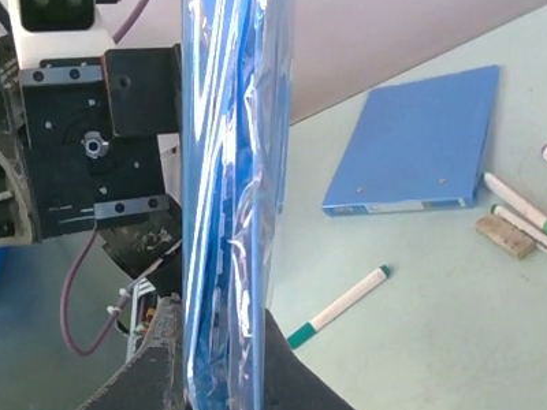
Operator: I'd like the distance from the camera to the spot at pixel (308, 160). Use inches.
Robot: 30.1 inches
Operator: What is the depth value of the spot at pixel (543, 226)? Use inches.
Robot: 21.1 inches
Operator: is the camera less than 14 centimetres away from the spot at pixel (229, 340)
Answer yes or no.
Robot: Yes
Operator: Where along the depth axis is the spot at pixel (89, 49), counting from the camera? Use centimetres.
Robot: 34.5 centimetres
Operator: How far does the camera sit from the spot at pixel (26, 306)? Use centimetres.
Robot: 81.8 centimetres
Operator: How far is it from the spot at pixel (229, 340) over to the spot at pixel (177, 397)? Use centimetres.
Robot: 1.1 centimetres
